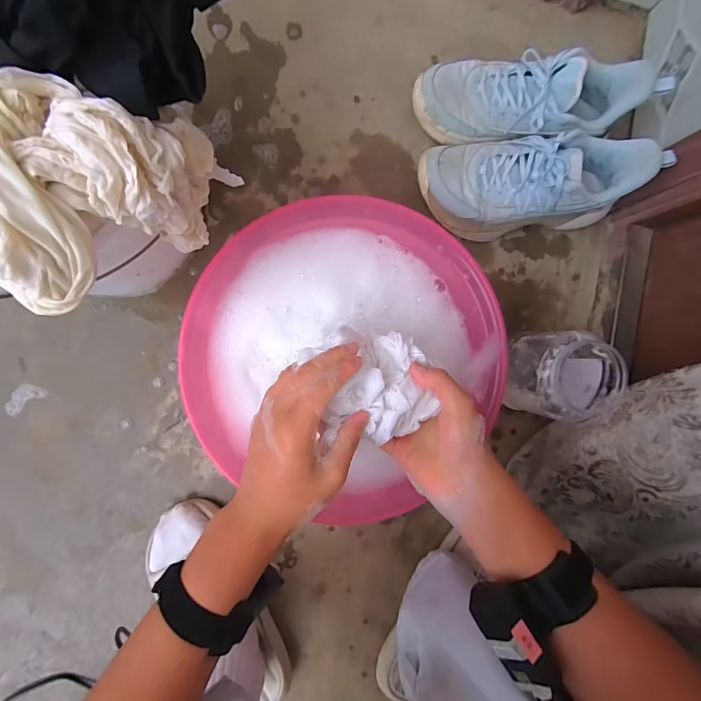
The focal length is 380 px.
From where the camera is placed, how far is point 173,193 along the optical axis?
0.777 ft

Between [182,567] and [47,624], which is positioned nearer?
[182,567]

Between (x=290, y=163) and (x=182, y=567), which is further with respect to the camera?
(x=290, y=163)

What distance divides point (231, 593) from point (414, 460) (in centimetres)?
18.7

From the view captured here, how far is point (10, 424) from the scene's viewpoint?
0.478m

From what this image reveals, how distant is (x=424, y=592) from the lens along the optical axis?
17.59 inches

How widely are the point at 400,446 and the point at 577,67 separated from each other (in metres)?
0.471

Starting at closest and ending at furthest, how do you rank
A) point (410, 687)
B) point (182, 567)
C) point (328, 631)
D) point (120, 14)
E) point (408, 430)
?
point (120, 14) → point (182, 567) → point (408, 430) → point (410, 687) → point (328, 631)

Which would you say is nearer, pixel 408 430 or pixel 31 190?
pixel 31 190

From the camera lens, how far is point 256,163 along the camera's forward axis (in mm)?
501

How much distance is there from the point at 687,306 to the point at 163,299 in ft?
2.152

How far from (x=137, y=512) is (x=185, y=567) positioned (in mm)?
273

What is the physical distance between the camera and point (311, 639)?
51.7 cm

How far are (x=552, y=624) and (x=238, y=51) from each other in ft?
2.269

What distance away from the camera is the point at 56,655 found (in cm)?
48.2

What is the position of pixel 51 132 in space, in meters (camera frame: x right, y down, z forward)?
(-0.163, -0.119, 0.206)

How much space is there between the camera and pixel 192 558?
287 millimetres

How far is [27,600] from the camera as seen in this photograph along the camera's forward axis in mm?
479

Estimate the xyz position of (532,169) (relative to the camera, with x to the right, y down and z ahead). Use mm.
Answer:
(223, -222, 464)

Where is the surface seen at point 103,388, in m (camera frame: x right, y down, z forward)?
(-0.320, 0.050, 0.490)

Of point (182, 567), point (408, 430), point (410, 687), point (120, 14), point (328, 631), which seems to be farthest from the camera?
point (328, 631)

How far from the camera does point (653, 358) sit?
49.6 centimetres

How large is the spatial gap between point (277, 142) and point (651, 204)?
49.2cm
